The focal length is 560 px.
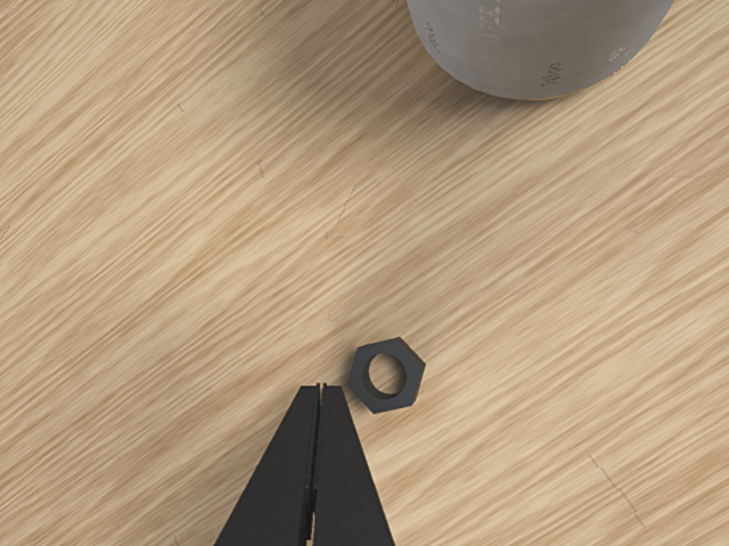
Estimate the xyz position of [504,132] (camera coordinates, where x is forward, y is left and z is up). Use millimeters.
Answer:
(164, -41, 41)

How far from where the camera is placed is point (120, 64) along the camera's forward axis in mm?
193

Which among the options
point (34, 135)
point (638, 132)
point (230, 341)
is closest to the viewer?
point (638, 132)

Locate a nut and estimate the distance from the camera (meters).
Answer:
[366, 385], 0.160 meters

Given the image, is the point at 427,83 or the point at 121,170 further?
the point at 121,170

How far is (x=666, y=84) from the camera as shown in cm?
15.5

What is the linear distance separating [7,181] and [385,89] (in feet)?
0.46

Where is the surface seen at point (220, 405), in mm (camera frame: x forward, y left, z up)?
(178, 46, -42)

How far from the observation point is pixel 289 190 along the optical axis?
0.581 feet

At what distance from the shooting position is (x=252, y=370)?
0.18 meters

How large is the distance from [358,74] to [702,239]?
0.11 m

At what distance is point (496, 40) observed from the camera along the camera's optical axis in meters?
0.13

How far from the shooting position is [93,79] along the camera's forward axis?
195mm

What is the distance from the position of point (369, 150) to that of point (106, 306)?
0.10 m

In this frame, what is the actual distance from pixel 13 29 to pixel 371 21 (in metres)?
0.13

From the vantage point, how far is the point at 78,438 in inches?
7.41

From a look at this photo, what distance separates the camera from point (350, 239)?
172 millimetres

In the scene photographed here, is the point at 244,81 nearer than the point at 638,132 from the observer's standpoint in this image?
No
